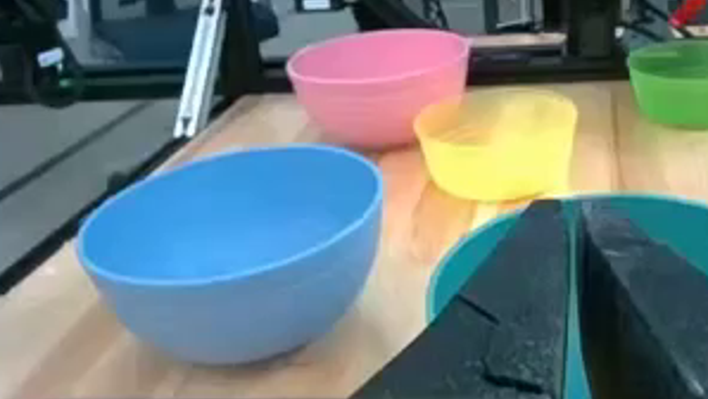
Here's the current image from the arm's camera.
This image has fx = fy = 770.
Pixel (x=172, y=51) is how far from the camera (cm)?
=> Estimated at 266.0 cm.
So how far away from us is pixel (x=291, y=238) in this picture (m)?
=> Roughly 0.480 m from the viewpoint.
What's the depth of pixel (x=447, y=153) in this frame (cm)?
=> The camera is 52.9 cm from pixel (x=447, y=153).
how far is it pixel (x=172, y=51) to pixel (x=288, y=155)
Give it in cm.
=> Roughly 229.6 cm in a straight line.
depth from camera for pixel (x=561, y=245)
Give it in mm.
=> 87 mm.
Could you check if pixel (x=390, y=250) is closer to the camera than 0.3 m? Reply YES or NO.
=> NO.
